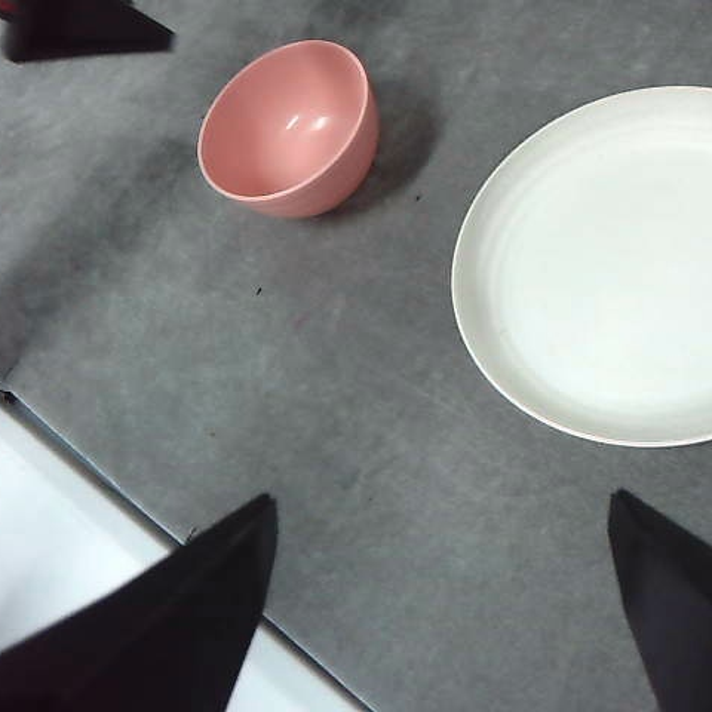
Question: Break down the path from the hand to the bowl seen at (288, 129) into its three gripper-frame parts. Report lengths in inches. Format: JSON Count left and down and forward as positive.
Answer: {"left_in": 4.2, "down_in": -1.9, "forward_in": 15.5}

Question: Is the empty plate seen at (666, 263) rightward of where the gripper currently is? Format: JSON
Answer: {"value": true}

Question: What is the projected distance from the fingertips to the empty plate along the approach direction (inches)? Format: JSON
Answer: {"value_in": 9.5}

